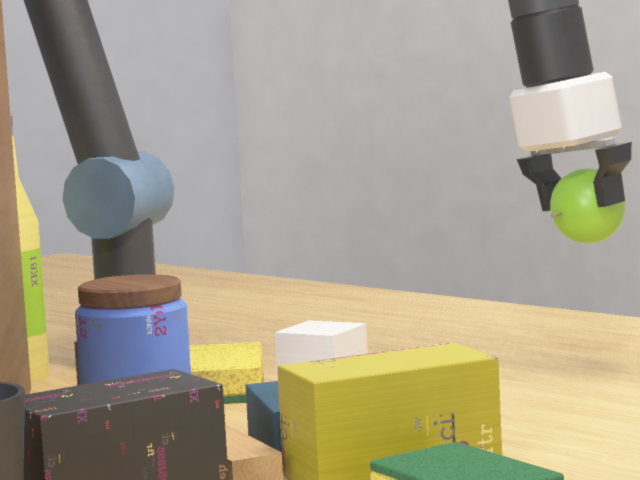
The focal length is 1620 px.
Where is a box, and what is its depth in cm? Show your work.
Pixel: (385, 408)
Endpoints: (281, 428), (499, 399)
Size in the image = sqrt((499 - 281)**2 + (428 - 399)**2) = 220 px
Physical size ~ 14.2 cm
Distance = focal length * physical size / size in the image = 1620 * 14.2 / 220 = 104.6 cm
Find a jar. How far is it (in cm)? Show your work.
Pixel: (131, 327)
Endpoints: (76, 332), (187, 323)
Size in the image = sqrt((187 - 76)**2 + (332 - 323)**2) = 111 px
Physical size ~ 8.3 cm
Distance = focal length * physical size / size in the image = 1620 * 8.3 / 111 = 121.1 cm
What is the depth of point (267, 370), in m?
1.403
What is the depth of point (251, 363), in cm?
128.6
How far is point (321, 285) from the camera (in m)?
1.866
